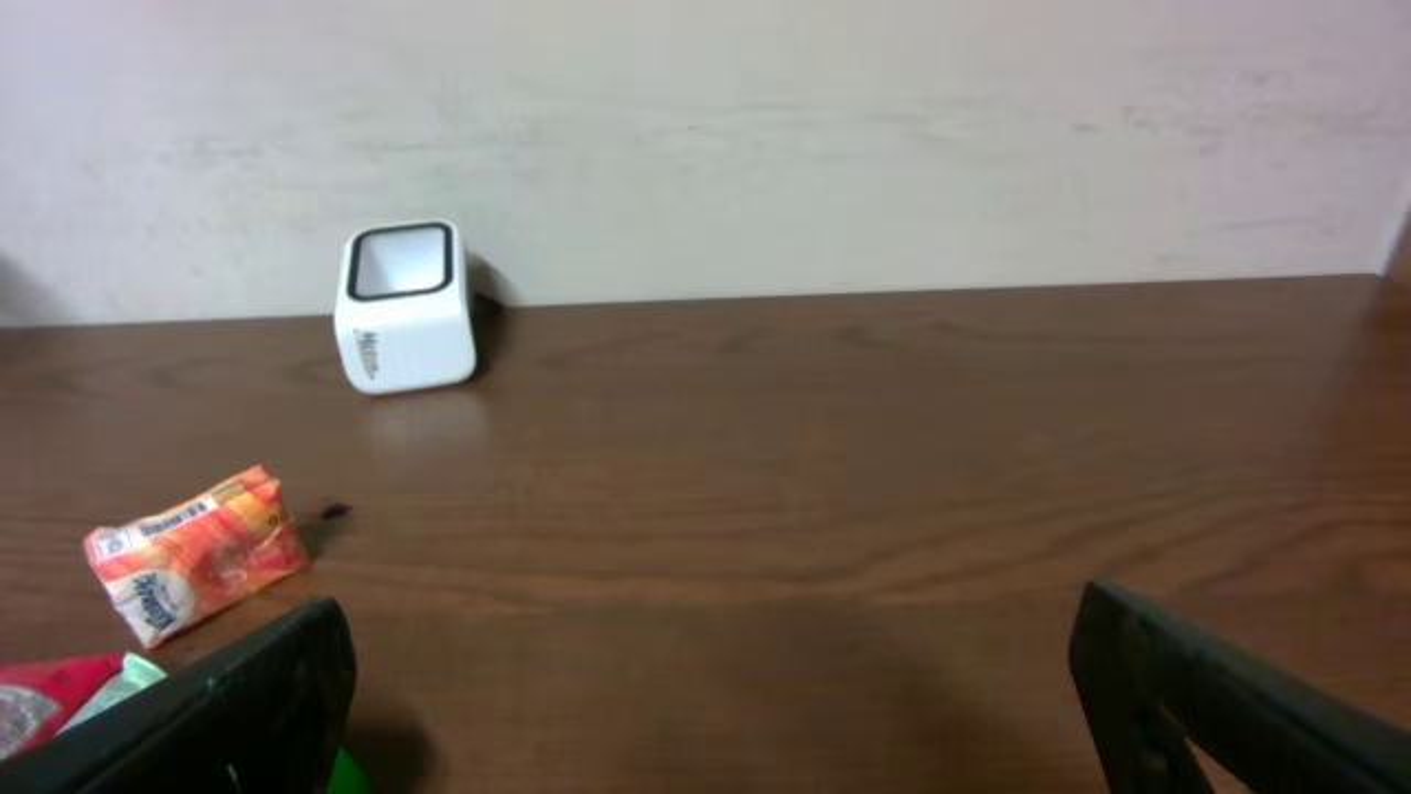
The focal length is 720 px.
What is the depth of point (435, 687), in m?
0.285
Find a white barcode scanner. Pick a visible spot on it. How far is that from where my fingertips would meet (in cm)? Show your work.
Where the fingertips would meet: at (697, 657), depth ≈ 9.5 cm
White barcode scanner: at (404, 290), depth ≈ 49.3 cm
Forward = object depth - fingertip depth = 49.3 - 9.5 = 39.8 cm
Right of the fingertips ≈ -20.3 cm
Down from the fingertips ≈ -10.7 cm
Straight-line distance = √(forward² + right² + down²) = √(39.8² + (-20.3)² + (-10.7)²) = 45.9 cm
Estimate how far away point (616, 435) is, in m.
0.434
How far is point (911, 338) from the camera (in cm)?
51.9
